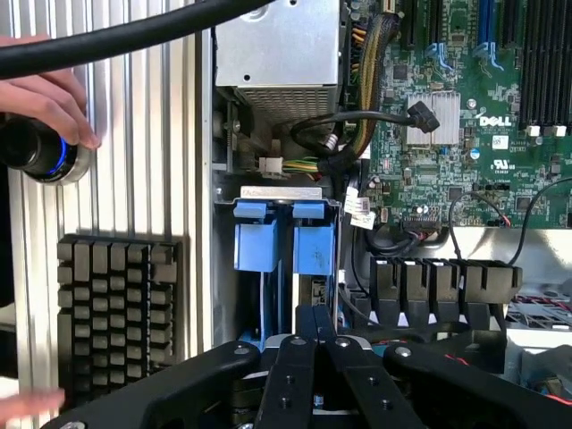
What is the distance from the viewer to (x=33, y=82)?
0.296 metres

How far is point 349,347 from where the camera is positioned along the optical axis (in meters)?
0.109

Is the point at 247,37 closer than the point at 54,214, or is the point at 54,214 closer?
the point at 247,37

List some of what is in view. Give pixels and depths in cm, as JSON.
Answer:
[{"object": "black ribbed block", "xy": [115, 313], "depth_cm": 34.6}]

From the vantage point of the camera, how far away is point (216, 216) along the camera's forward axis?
0.641 feet

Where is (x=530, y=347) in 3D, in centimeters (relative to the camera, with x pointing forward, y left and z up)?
(23.9, -16.8, -8.9)

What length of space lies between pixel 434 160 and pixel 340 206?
0.551ft

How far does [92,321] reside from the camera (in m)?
0.352

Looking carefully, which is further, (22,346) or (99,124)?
(22,346)

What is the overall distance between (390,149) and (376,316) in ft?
0.498

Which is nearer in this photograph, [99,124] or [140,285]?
[140,285]

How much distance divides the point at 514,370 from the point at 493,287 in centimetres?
5.9

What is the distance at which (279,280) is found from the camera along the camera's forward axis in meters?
0.238

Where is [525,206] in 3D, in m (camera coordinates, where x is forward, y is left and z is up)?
(0.310, -0.214, 0.011)

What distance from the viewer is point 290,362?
9.5cm

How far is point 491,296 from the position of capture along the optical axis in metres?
0.245

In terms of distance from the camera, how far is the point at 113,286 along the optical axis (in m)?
0.342

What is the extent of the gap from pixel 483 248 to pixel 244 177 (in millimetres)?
242
